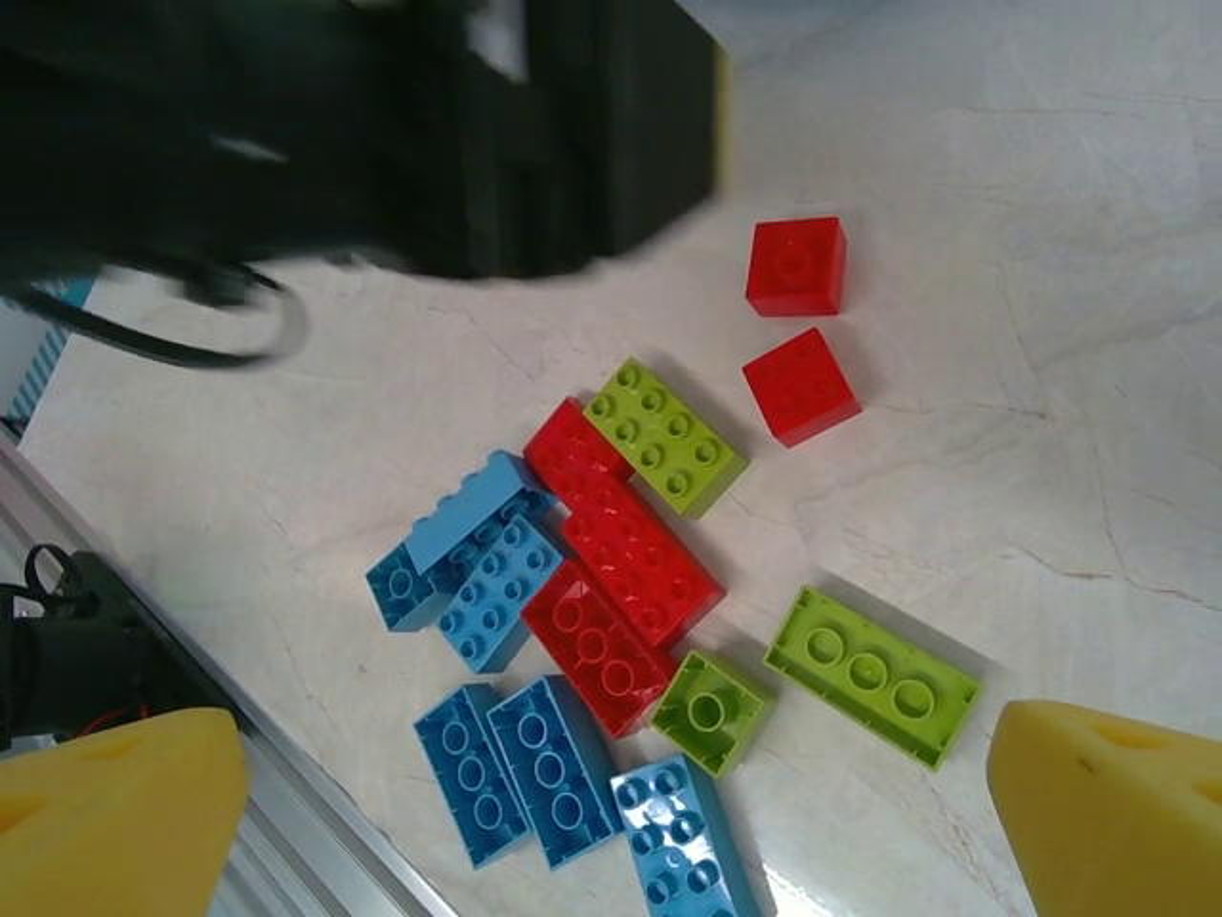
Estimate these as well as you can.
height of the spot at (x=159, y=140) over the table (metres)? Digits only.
0.220

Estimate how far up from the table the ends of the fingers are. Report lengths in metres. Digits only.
0.194

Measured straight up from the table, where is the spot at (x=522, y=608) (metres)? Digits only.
0.023

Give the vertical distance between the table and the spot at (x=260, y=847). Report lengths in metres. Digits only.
0.000

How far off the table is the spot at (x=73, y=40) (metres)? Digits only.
0.235

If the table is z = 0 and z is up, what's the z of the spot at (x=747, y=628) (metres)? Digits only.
0.000

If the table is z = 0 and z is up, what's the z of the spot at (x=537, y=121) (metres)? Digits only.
0.173

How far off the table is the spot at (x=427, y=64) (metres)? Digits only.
0.187

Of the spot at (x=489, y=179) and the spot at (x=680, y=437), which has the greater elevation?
spot at (x=489, y=179)

